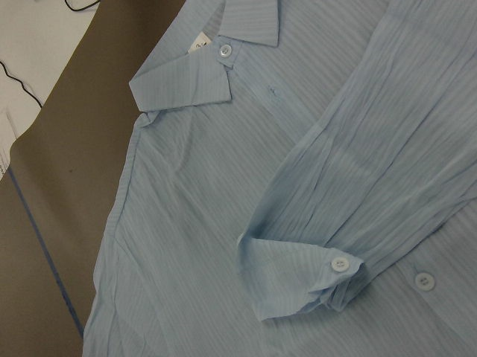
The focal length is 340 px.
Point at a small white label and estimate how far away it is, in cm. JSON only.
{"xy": [203, 40], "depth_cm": 35.3}
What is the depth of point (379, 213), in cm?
25.9
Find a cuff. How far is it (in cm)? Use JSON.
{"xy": [288, 278], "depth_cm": 28.3}
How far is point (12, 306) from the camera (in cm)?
54.6
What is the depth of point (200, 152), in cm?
35.2
